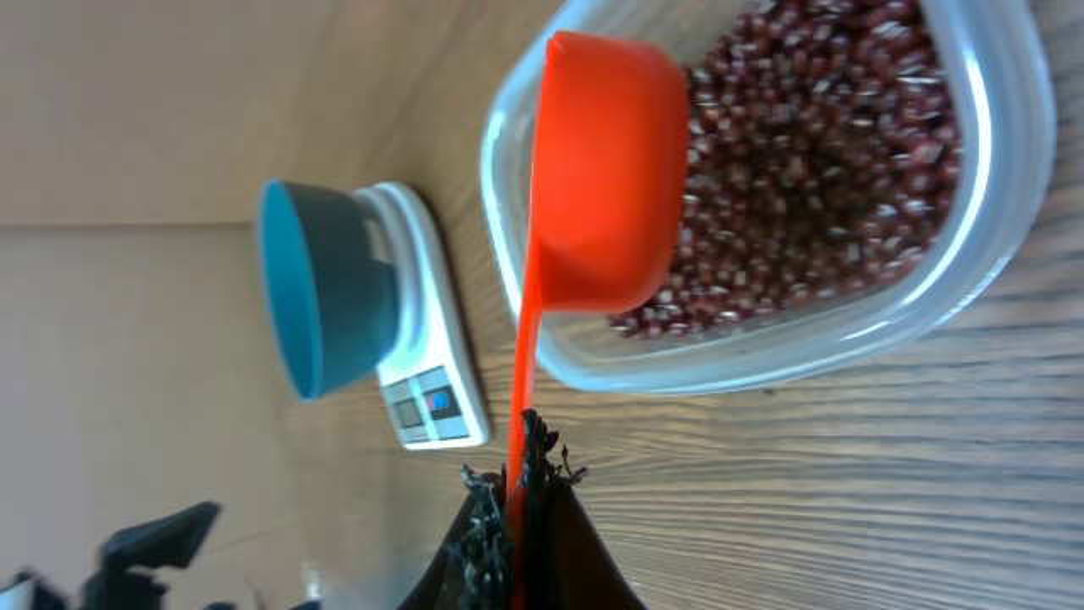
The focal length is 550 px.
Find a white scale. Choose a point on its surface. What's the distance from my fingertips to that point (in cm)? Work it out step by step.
Where the fingertips would meet: at (536, 504), depth ≈ 9.5 cm
White scale: at (431, 392), depth ≈ 42.5 cm
Ahead = object depth − fingertip depth = 42.5 − 9.5 = 33.0 cm
Right of the fingertips ≈ -8.2 cm
Down from the fingertips ≈ 3.4 cm
Distance = √(ahead² + right² + down²) = √(33.0² + (-8.2)² + 3.4²) = 34.2 cm
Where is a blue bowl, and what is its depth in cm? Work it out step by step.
Pixel: (329, 285)
Edges: (315, 187), (345, 383)
Span in the image = √((345 − 315)² + (383 − 187)²) = 198 px
Actual span ≈ 13.7 cm
Depth = focal length × actual span / span in the image = 550 × 13.7 / 198 = 38.1 cm
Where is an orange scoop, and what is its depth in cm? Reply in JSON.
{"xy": [612, 129], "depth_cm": 10.3}
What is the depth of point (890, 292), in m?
0.11
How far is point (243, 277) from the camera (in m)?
1.09
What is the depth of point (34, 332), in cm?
88.7
